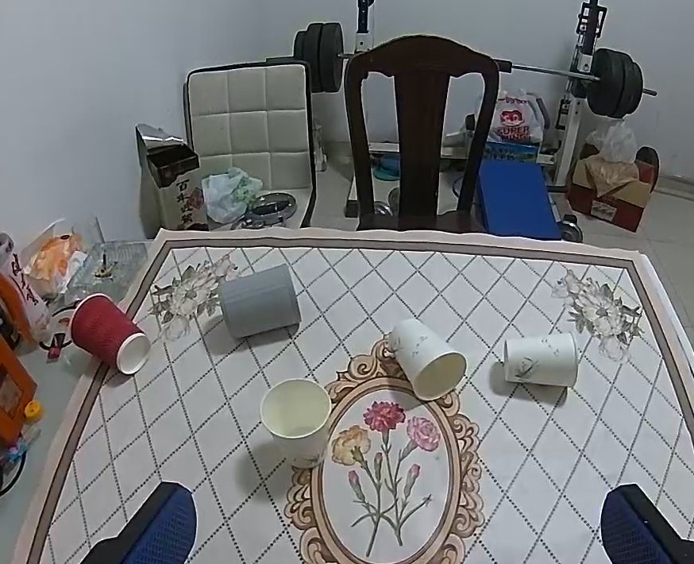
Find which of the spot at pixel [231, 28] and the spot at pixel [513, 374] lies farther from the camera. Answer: the spot at pixel [231, 28]
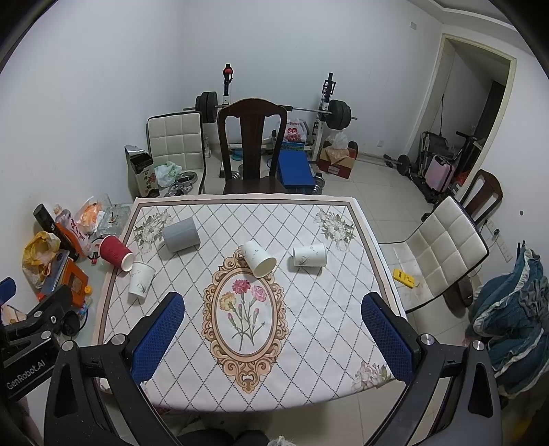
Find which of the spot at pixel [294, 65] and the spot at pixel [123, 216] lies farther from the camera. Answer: the spot at pixel [294, 65]
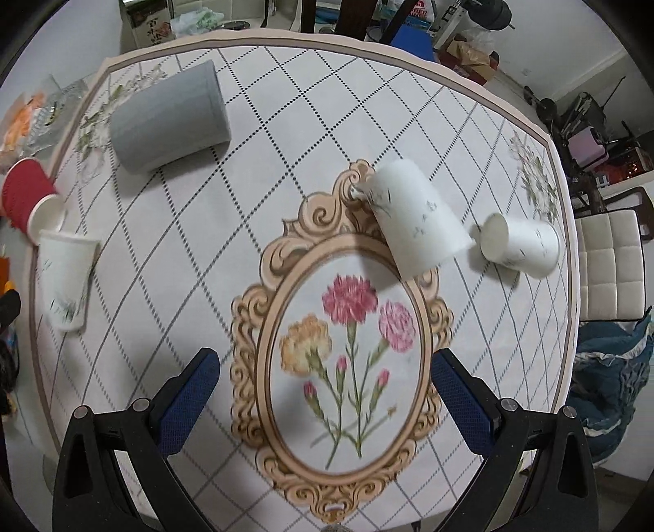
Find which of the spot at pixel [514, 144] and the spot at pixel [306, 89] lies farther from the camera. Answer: the spot at pixel [514, 144]
